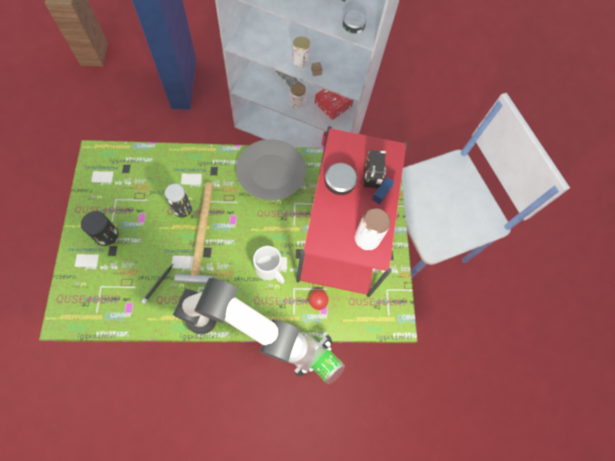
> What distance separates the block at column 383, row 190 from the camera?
1.16 m.
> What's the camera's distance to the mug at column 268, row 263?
1.39 m.
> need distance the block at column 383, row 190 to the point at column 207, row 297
0.54 m.
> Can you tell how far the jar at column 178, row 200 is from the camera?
1.32 m.
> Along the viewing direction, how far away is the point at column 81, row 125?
2.45 m.
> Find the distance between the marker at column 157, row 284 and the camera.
1.33 m.
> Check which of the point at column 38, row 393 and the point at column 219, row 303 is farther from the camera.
The point at column 38, row 393.
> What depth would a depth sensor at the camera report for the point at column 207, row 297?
0.88 m.
